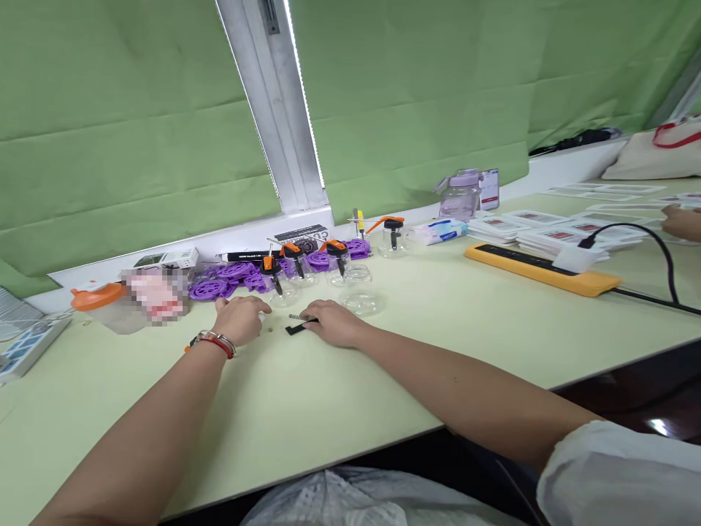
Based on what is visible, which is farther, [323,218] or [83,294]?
[323,218]

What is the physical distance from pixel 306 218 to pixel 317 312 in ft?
1.45

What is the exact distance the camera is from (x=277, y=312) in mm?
456

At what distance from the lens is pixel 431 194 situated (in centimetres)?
81.9

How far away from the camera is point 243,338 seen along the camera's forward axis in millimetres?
301

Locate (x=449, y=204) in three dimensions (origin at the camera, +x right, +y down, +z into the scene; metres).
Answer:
(0.282, -0.230, 0.785)

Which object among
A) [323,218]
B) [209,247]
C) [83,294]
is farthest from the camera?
[323,218]

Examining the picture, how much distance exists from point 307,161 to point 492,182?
0.57m

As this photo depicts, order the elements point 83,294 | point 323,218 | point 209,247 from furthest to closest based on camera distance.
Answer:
1. point 323,218
2. point 209,247
3. point 83,294

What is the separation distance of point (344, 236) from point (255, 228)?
275 millimetres

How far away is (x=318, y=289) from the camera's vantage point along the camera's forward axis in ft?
1.74

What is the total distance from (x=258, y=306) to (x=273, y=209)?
1.439ft

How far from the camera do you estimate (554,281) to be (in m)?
0.49

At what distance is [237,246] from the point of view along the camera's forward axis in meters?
0.63

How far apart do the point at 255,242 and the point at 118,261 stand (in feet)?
1.21

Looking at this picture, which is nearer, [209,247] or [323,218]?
[209,247]

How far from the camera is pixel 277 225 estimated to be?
0.67 meters

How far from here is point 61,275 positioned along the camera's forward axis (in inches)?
18.48

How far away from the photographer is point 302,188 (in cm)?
69.8

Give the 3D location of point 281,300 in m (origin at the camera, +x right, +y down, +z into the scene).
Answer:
(-0.153, 0.113, 0.503)

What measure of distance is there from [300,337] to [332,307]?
0.306ft

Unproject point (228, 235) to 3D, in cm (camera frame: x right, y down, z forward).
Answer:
(-34.6, -10.6, 61.0)
